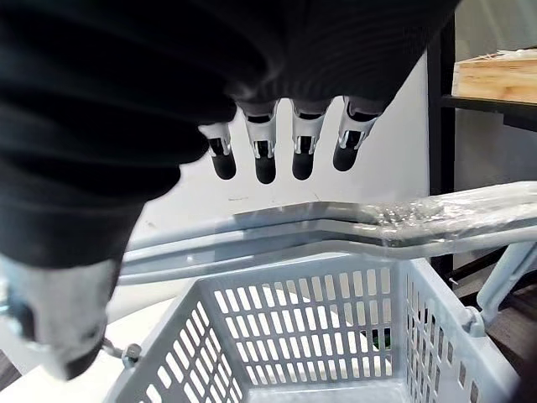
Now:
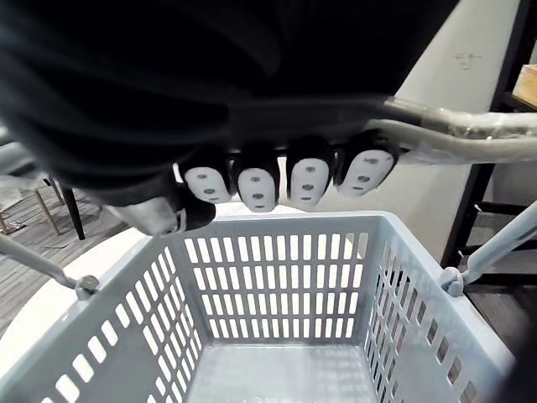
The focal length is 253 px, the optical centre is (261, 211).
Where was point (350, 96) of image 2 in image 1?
moved
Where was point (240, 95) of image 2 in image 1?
moved
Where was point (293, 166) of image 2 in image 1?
moved
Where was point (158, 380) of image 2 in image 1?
out of view
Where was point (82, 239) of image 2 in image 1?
out of view
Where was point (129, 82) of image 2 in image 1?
on the gripper
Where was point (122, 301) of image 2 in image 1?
moved
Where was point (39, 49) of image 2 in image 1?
on the gripper
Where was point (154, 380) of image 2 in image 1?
out of view
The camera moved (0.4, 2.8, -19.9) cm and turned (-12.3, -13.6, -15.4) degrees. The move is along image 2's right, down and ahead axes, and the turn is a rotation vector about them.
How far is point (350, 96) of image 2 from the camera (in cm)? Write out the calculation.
In image 1: it moved, so can't triangulate
Estimated depth ≈ 6.5 cm
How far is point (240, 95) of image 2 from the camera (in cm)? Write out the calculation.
In image 1: it moved, so can't triangulate
Estimated depth ≈ 6.1 cm
